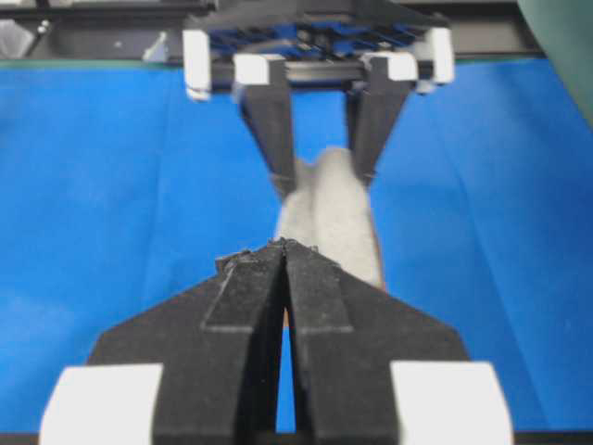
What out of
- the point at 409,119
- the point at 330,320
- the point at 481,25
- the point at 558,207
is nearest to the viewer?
the point at 330,320

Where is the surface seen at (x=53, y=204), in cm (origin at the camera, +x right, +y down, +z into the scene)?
(-21.4, -2.4, 53.9)

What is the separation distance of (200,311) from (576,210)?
0.52 meters

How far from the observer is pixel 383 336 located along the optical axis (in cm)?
8.3

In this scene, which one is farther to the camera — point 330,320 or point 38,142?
point 38,142

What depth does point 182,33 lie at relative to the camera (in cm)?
79.4

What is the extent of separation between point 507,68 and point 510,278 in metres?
0.35

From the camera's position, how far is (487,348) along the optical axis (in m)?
0.43

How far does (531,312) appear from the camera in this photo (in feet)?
1.49

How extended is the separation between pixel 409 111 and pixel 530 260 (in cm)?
23.2

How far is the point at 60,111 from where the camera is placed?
647 millimetres

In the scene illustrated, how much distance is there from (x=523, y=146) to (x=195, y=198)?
332 millimetres

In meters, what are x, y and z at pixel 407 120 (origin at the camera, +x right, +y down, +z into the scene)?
(0.122, -0.119, 0.643)

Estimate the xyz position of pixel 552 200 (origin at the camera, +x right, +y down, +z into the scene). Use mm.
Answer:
(238, -28, 550)

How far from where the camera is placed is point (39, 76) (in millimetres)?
700

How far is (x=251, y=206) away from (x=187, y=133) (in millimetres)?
132

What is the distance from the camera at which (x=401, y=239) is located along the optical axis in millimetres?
511

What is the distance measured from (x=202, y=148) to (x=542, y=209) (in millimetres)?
326

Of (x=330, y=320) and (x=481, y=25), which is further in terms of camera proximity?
(x=481, y=25)

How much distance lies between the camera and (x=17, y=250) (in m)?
0.50

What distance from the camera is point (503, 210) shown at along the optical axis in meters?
0.54

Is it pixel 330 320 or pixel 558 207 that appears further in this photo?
pixel 558 207

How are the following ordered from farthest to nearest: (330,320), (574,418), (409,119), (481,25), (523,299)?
(481,25), (409,119), (523,299), (574,418), (330,320)
